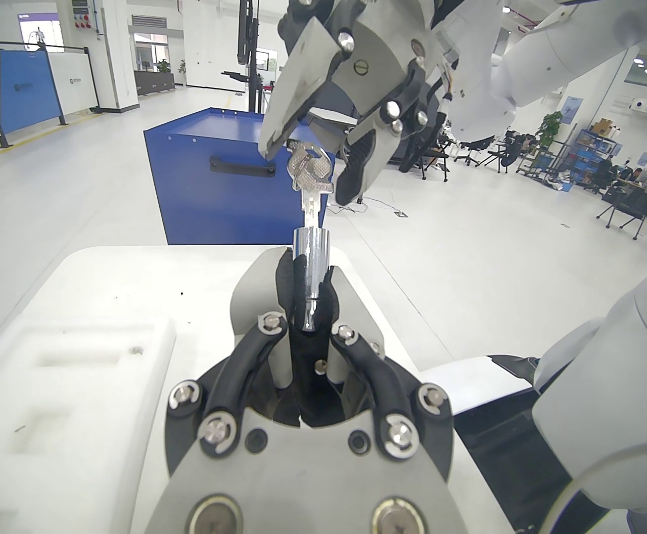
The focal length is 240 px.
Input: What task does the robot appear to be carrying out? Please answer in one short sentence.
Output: Two robotic grippers appear to be joining or separating a key and a shiny metal cylinder.
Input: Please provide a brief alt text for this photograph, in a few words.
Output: Two robotic grippers holding shiny metal parts
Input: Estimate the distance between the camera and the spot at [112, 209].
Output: about 72.0 inches
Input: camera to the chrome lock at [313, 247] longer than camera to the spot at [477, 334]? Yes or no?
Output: no
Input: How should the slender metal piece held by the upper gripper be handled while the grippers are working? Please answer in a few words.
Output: Keep it aligned and avoid bending it.
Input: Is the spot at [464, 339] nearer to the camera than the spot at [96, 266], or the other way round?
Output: the spot at [96, 266]
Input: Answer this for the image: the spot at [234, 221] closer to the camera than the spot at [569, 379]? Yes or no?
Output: no
